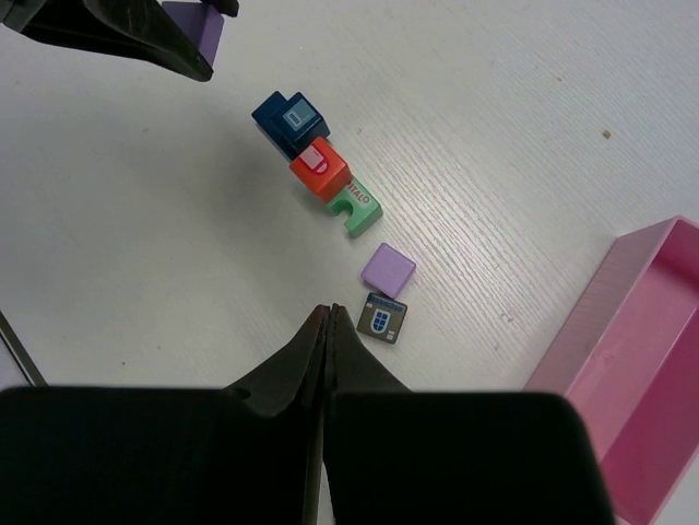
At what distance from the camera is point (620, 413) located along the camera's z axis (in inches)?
11.78

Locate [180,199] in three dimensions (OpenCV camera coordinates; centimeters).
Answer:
(-14.4, -5.9, 36.3)

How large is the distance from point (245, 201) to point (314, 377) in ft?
0.953

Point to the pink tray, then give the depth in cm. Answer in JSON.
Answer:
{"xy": [644, 329], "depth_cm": 30.1}

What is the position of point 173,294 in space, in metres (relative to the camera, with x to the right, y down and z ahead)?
(-0.148, 0.022, 0.357)

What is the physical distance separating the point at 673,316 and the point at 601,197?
0.098m

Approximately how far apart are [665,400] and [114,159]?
0.464m

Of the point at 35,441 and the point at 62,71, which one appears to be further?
the point at 62,71

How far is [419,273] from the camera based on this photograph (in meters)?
0.330

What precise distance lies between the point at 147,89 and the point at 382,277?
0.271m

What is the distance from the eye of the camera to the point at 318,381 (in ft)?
0.283

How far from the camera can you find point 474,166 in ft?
1.086

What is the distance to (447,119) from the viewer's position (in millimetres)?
337

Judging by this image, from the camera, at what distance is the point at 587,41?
12.88 inches

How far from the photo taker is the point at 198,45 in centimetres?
21.2

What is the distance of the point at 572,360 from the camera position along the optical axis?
0.853 feet

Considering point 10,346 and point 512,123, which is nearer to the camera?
point 512,123

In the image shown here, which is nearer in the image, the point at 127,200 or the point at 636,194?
the point at 636,194
